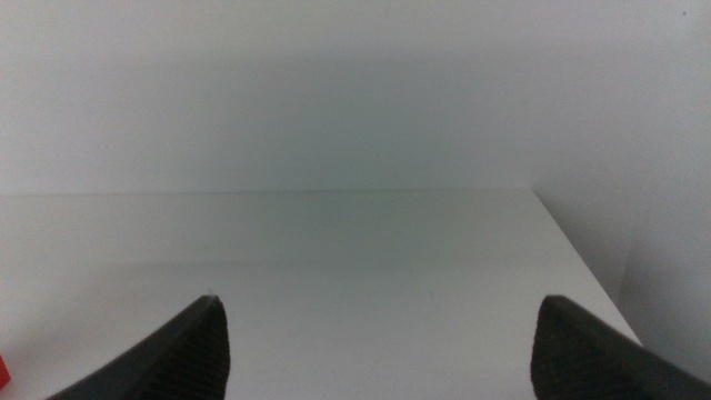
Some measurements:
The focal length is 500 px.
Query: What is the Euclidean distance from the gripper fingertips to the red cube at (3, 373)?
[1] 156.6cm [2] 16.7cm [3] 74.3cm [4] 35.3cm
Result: 4
